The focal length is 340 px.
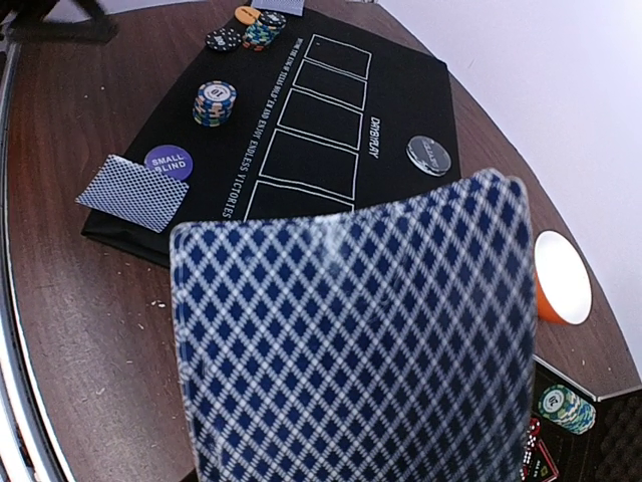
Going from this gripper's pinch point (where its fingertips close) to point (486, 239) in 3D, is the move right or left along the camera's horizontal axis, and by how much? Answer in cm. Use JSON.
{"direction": "right", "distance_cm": 2.3}

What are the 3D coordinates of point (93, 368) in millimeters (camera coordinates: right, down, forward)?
(-173, 96, 201)

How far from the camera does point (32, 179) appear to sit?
0.240 meters

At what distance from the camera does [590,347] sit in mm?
371

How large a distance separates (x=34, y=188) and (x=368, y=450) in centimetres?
35.0

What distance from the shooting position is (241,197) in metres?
0.299

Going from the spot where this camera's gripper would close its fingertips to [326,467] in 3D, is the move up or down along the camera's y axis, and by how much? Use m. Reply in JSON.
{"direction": "up", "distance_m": 0.016}

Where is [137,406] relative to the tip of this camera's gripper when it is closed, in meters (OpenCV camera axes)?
(-0.138, 0.067, 0.109)

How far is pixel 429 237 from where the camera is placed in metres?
0.052

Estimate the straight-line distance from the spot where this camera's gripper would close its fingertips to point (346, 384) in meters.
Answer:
0.051

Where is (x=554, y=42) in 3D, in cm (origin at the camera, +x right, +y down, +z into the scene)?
(36.5, -31.2, 39.6)

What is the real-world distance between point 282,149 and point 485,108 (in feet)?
1.384

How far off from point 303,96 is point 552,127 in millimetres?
406

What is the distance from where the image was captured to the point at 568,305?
0.336m

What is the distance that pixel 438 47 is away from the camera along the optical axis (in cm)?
57.9

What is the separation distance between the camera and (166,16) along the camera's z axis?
1.322 ft

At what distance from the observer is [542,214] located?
459mm

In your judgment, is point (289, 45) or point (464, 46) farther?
point (464, 46)

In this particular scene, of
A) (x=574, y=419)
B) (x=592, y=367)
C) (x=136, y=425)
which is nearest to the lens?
(x=136, y=425)

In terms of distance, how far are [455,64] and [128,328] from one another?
66.1 cm

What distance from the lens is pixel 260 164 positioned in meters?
0.323

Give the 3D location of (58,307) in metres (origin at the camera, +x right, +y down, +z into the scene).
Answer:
(-0.211, 0.055, 0.209)

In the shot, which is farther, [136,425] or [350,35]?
[350,35]

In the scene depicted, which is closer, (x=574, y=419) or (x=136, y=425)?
(x=136, y=425)

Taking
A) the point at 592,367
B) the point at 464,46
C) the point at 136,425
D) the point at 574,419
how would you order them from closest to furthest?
the point at 136,425, the point at 574,419, the point at 592,367, the point at 464,46

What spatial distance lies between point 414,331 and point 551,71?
583mm

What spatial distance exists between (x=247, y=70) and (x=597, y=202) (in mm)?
558
